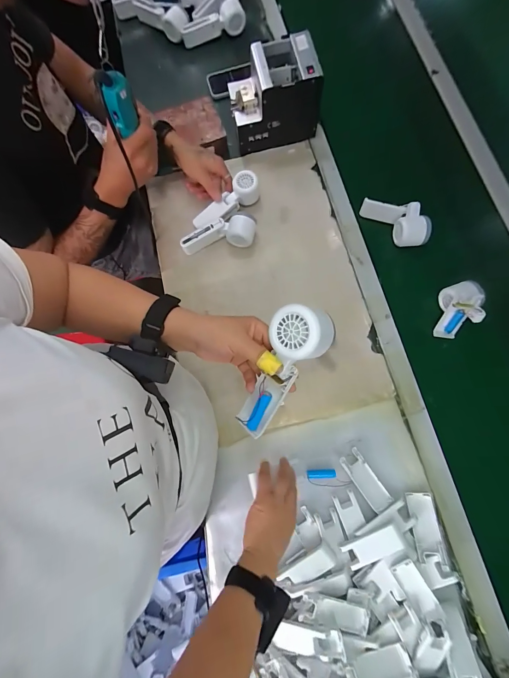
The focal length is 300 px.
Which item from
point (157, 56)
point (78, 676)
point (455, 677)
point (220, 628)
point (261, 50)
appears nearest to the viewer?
point (78, 676)

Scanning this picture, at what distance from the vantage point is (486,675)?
0.45 metres

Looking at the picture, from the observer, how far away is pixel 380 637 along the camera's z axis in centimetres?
46.0

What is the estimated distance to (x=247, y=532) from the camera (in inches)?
17.39

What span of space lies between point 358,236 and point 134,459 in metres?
0.60

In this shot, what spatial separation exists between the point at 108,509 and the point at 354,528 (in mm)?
447

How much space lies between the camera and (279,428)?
22.29 inches

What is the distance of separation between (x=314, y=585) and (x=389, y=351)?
0.41 meters

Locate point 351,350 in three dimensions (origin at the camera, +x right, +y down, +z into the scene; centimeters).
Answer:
(19.2, 2.1, 59.7)

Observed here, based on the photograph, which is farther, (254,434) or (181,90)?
(181,90)

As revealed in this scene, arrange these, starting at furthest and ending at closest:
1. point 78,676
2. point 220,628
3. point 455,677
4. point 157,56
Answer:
point 157,56 → point 455,677 → point 220,628 → point 78,676

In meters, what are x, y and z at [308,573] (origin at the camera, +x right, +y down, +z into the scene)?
(0.086, 0.376, 0.491)

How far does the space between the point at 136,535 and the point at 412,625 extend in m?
0.48

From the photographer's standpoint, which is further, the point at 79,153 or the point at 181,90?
the point at 181,90

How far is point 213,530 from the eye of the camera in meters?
0.53

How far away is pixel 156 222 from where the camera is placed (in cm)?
66.6

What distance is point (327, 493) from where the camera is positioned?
21.05 inches

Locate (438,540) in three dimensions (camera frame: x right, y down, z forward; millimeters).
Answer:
(288, 316, 483)

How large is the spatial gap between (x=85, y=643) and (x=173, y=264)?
58.9cm

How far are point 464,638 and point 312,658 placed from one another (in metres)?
0.22

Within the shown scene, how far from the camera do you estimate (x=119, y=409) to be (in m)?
0.24

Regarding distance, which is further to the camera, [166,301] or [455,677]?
[455,677]

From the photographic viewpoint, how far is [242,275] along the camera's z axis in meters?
0.65
